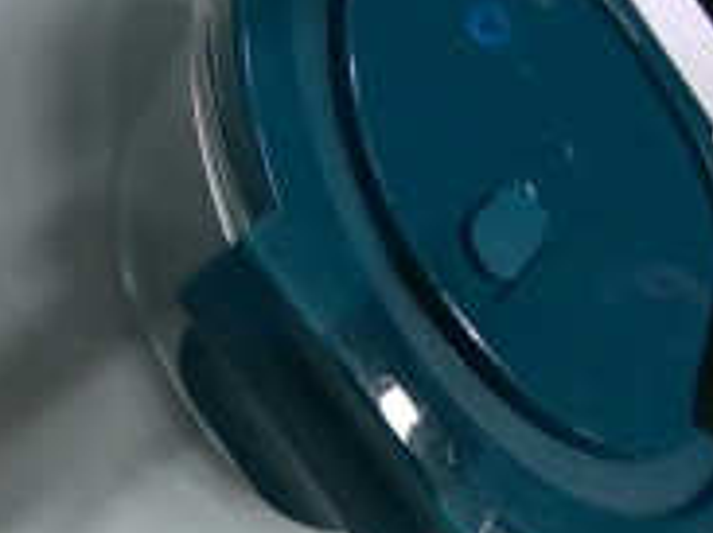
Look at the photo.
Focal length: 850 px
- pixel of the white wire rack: not found
- the container at (473, 200) depth value: 13.5 cm
- the spot at pixel (524, 161) distance from lens: 14.8 cm
- measured distance the spot at pixel (251, 103) to the spot at pixel (290, 60): 1.2 cm
